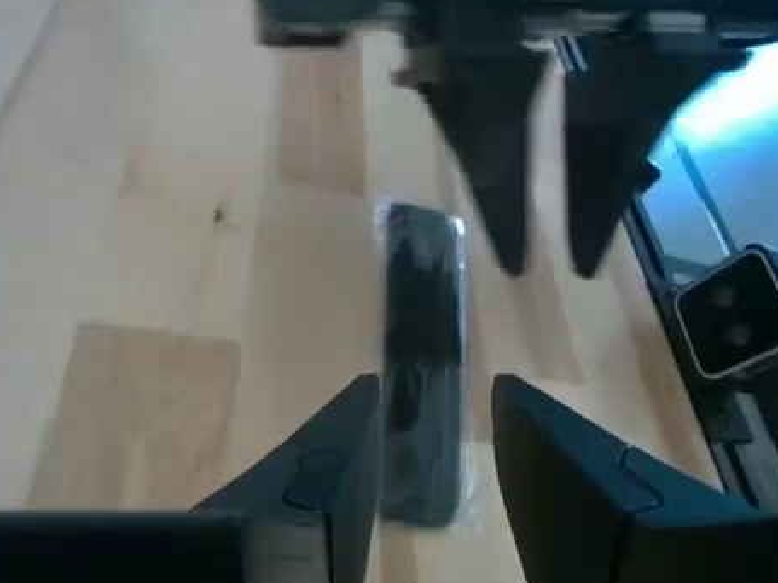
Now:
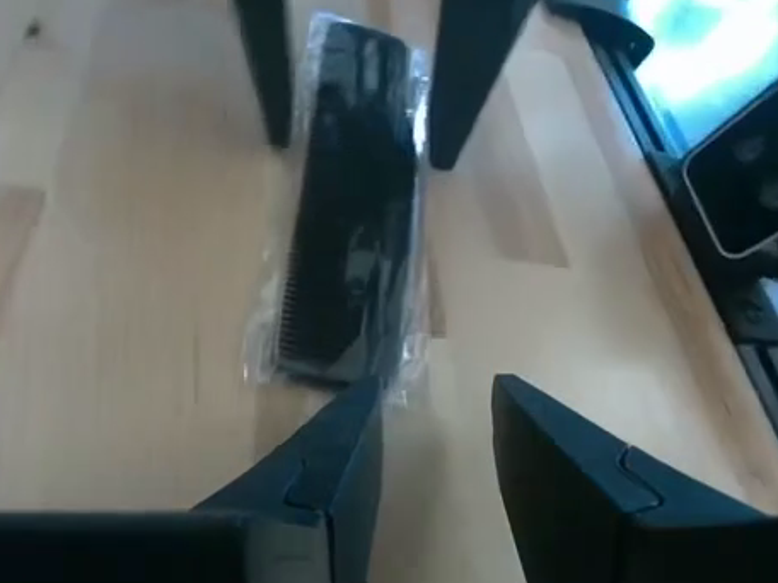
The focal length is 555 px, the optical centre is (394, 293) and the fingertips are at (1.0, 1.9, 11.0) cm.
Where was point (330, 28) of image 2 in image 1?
[391, 209]
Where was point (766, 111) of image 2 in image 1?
[735, 271]
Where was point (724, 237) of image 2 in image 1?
[703, 362]
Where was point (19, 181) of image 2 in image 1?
[223, 335]
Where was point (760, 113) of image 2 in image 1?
[731, 271]
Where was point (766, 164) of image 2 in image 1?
[735, 311]
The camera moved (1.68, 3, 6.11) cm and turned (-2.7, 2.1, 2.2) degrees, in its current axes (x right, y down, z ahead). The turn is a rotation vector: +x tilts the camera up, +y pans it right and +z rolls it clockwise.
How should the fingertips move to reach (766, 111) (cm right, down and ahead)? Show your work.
In image 1: (735, 271)
Lens distortion: small
With the camera's turn undone = (735, 271) rotated by (2.7, -2.1, -2.2) degrees = (707, 233)
Shift in y = 233 − 111 = 122 px
Pixels from centre = 233 − 293 = -60 px
Depth = (focal length × move down − pixels from centre × move ahead) / shift = (555 × 3 − (-60) × 6.11) / 122 = (1665 − (-366.6)) / 122 = 2031.6 / 122 = 16.7 cm
Right of the camera ≈ 11.4 cm
Down from the camera ≈ -5.5 cm
Offset = (right, down, depth) − fingertips = (11.4, -5.5, 16.7) − (1.0, 1.9, 11.0) = (10.4, -7.4, 5.7) cm
If I closed now, would that point be between the fingertips? no
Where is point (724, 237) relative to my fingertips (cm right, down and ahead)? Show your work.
In image 1: (703, 362)
Lens distortion: small
With the camera's turn undone = (703, 362) rotated by (2.7, -2.1, -2.2) degrees = (678, 323)
Shift in y = 323 − 237 = 86 px
Pixels from centre = 323 − 293 = 30 px
Depth = (focal length × move down − pixels from centre × move ahead) / shift = (555 × 3 − 30 × 6.11) / 86 = (1665 − 183.3) / 86 = 1481.7 / 86 = 17.2 cm
Right of the camera = (x − centre x) × depth / focal length = (724 − 394) × 17.2 / 555 = 10.2 cm
Down from the camera = (y − centre y) × depth / focal length = (237 − 293) × 17.2 / 555 = -1.7 cm
Offset = (right, down, depth) − fingertips = (10.2, -1.7, 17.2) − (1.0, 1.9, 11.0) = (9.2, -3.6, 6.2) cm
If I closed now, would that point be between the fingertips? no
